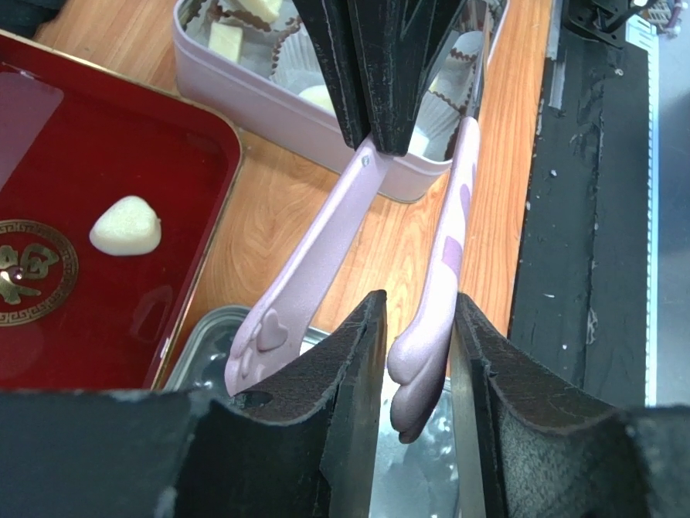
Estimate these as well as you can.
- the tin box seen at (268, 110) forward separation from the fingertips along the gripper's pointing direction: 170mm
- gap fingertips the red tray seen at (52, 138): 253mm
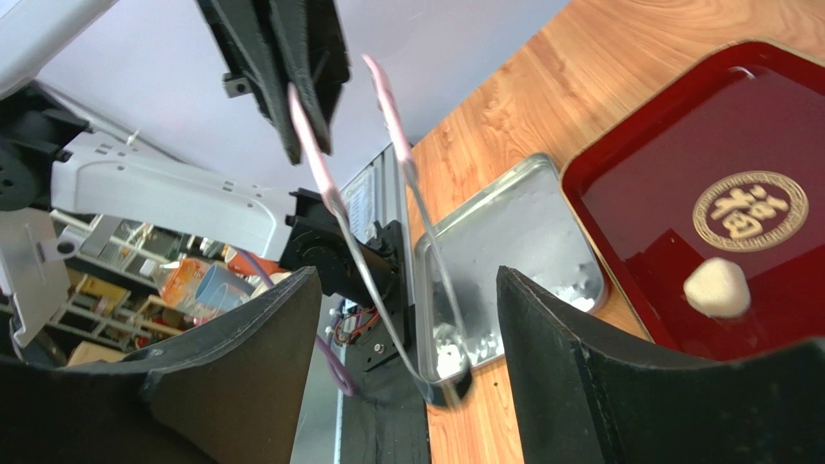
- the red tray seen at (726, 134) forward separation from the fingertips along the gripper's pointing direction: 153mm
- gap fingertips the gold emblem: 237mm
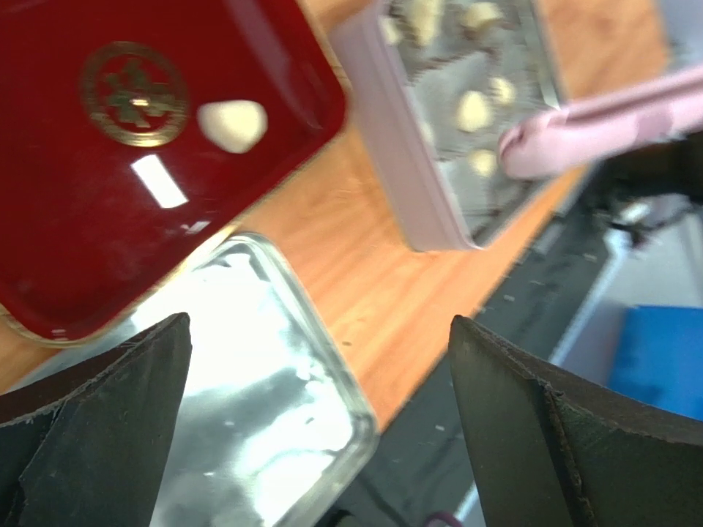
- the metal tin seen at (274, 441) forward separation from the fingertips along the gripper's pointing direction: 29mm
